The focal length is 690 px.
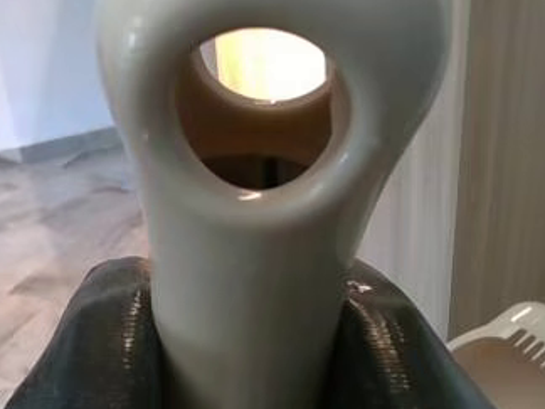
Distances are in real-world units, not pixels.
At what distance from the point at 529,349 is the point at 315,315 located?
0.403 m

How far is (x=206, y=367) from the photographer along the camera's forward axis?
0.071 m

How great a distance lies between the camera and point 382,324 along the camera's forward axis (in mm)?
76

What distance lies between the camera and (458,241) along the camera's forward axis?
1.068m

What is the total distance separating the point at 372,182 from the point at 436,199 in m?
1.046

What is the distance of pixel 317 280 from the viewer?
0.220ft

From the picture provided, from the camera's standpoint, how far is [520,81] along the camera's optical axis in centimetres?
99.5

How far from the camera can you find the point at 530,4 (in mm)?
956

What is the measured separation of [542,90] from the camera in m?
1.017

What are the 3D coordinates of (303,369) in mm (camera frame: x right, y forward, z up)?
(3, 73, -17)

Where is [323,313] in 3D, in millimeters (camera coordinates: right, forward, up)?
(5, 70, -11)

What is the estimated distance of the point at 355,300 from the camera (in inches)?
3.11

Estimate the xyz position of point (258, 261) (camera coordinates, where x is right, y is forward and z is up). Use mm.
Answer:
(-1, 63, -5)

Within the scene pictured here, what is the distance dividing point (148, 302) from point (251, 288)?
15mm

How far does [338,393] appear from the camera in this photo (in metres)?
0.075
